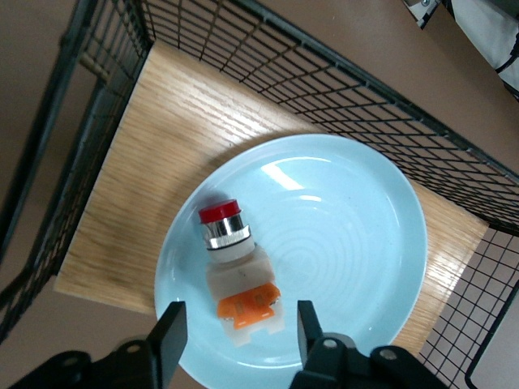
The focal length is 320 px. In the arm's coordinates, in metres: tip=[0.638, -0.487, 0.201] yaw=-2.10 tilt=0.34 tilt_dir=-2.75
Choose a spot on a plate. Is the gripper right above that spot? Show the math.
Plate: at (349, 235)
Spot straight below the gripper: (238, 305)
Offset right in the image ≈ 0.087 m
Offset up in the image ≈ 0.015 m
Image right, in the arm's axes = (cos(yaw), sin(yaw)) = (cos(-2.10), sin(-2.10)) = (-0.505, -0.863)
Image up, in the arm's axes = (-sin(yaw), cos(yaw)) = (0.863, -0.505)
Move = offset right × image right + offset up × image up = 0.087 × (-0.505, -0.863) + 0.015 × (0.863, -0.505) = (-0.031, -0.083) m
New position = tip + move = (0.638, -0.487) + (-0.031, -0.083) = (0.607, -0.570) m
Distance to move = √((-0.031)² + (-0.083)²) = 0.089 m
Lined up (within 0.02 m)? 0.089 ≥ 0.02, so no
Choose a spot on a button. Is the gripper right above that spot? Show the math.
Button: at (235, 271)
Spot straight below the gripper: (238, 305)
Offset right in the image ≈ 0.000 m
Offset up in the image ≈ 0.018 m
Image right, in the arm's axes = (cos(yaw), sin(yaw)) = (cos(-2.10), sin(-2.10)) = (-0.505, -0.863)
Image up, in the arm's axes = (-sin(yaw), cos(yaw)) = (0.863, -0.505)
Move = offset right × image right + offset up × image up = 0.000 × (-0.505, -0.863) + 0.018 × (0.863, -0.505) = (0.016, -0.009) m
New position = tip + move = (0.638, -0.487) + (0.016, -0.009) = (0.654, -0.496) m
Distance to move = √(0.016² + (-0.009)²) = 0.018 m
Lined up (within 0.02 m)? 0.018 < 0.02, so yes
